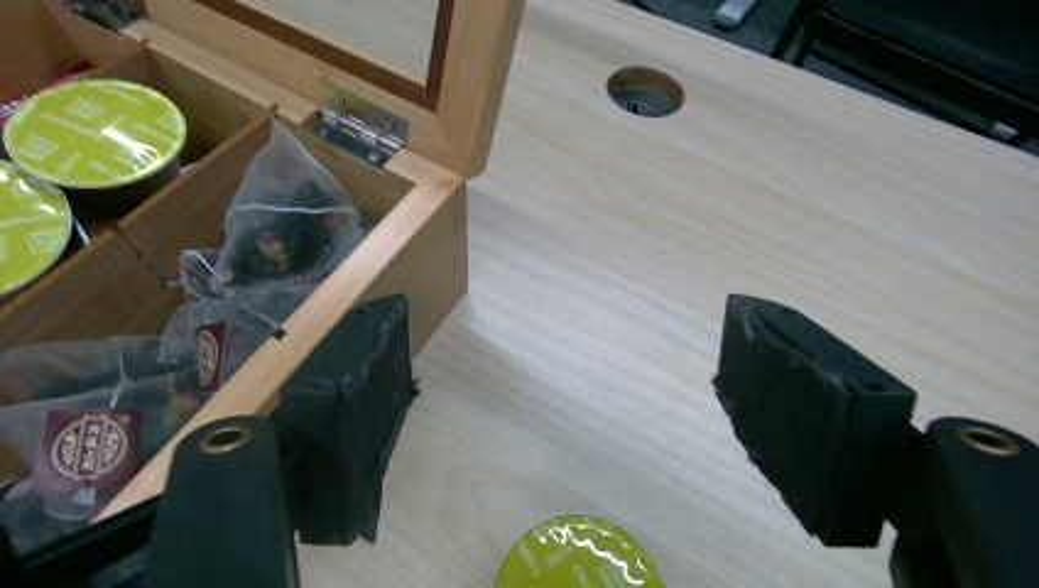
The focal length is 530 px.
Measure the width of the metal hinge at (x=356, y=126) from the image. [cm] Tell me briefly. Just about 1.8 cm.
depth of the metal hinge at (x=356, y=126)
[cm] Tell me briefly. 19.9 cm from the camera.
